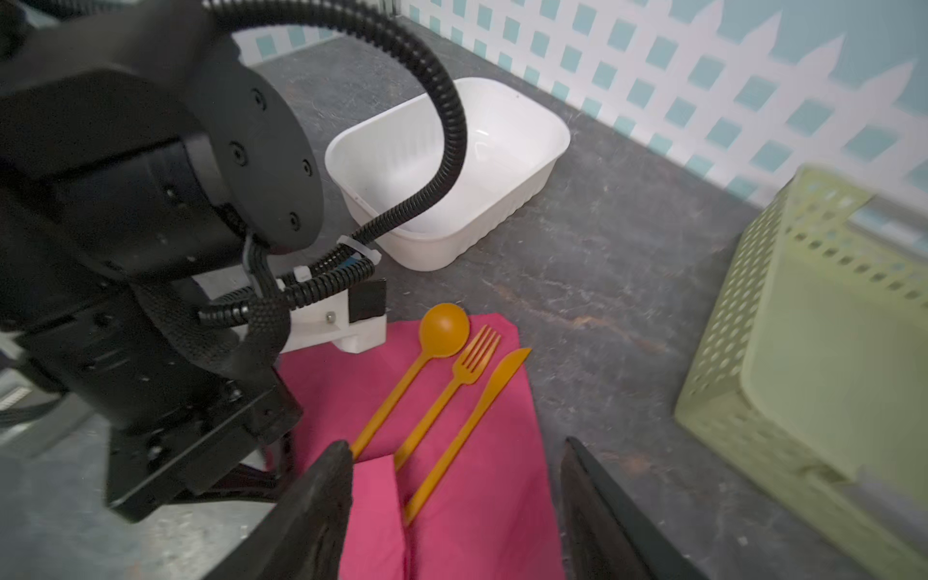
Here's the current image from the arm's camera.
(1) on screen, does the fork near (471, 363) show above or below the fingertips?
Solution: Above.
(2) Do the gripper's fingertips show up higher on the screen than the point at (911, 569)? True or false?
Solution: True.
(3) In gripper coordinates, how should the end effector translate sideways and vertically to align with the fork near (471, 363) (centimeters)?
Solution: Right 1.6 cm, then down 9.4 cm.
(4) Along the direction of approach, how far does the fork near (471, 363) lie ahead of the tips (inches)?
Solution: Approx. 5.9 in.
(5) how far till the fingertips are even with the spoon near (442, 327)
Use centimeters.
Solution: Approx. 16.4 cm.
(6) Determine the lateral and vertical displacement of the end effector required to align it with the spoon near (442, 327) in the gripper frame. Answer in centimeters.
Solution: Left 0.8 cm, then down 7.0 cm.
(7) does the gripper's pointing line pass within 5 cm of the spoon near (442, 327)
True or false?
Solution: False.
